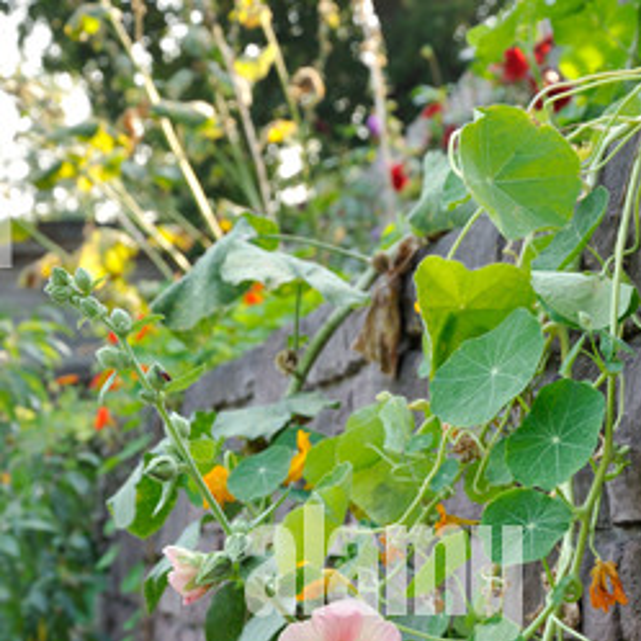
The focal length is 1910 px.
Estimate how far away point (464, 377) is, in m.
1.347
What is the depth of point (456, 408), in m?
1.342
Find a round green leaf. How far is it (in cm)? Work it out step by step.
Location: (518, 171)
Opposite edges: (480, 117), (562, 225)
Size in the image = sqrt((562 - 480)^2 + (225 - 117)^2) = 136 px
Physical size: about 9.6 cm
Distance from the camera = focal length * physical size / size in the image = 1910 * 9.6 / 136 = 134.8 cm
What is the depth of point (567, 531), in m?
1.334
